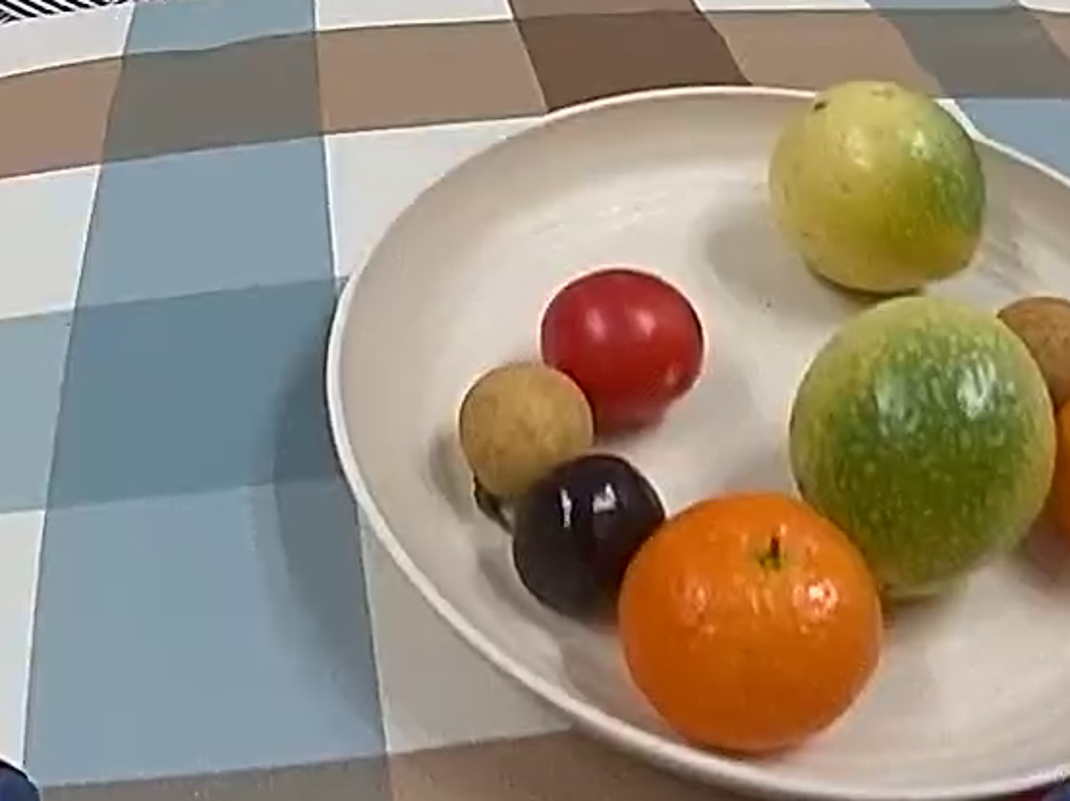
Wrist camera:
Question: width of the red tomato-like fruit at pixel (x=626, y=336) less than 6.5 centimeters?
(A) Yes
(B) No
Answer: (A)

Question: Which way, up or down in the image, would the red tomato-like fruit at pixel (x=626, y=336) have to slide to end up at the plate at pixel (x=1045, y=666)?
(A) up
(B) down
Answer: (B)

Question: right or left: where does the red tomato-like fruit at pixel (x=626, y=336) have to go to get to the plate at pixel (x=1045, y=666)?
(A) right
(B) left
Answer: (A)

